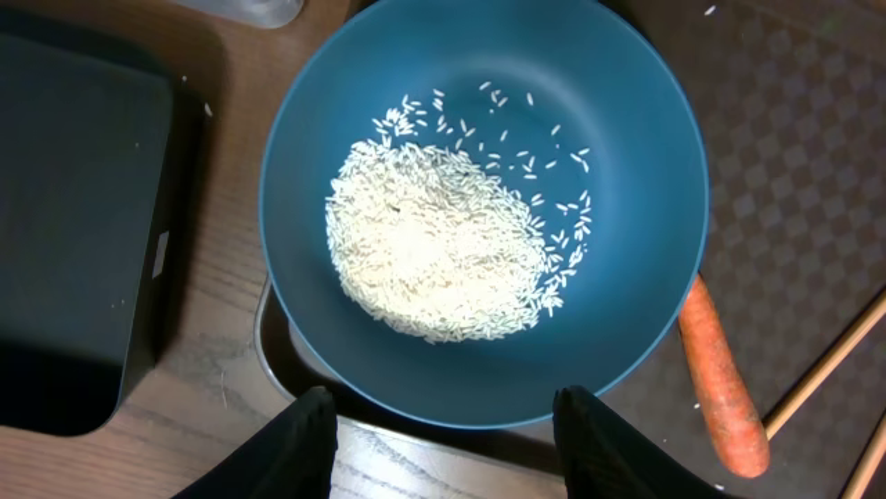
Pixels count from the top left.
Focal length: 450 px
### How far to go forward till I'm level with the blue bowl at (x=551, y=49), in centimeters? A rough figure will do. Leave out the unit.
17

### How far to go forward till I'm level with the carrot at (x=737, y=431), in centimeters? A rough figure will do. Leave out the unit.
11

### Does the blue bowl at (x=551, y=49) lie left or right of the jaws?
right

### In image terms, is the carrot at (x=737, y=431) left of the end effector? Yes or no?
No.

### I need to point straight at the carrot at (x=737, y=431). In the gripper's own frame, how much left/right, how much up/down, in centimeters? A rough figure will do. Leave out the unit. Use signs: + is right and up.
16, -13

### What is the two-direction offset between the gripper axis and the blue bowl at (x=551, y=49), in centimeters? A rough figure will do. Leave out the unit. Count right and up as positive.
5, 6

